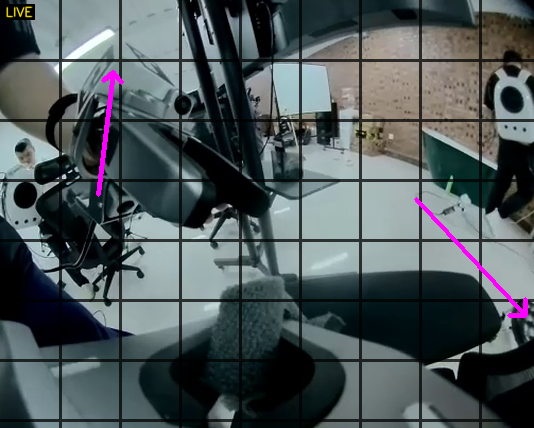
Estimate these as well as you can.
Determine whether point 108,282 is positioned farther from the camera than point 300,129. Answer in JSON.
{"value": false}
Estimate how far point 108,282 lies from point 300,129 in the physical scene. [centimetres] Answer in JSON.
{"value_cm": 515.5}
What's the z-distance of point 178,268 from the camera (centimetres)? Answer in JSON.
{"value_cm": 111.2}
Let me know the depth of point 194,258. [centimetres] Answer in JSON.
{"value_cm": 119.7}
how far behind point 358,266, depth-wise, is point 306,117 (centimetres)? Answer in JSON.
{"value_cm": 338.8}
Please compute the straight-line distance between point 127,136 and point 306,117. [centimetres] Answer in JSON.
{"value_cm": 519.5}
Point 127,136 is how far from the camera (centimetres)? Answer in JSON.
{"value_cm": 7.6}
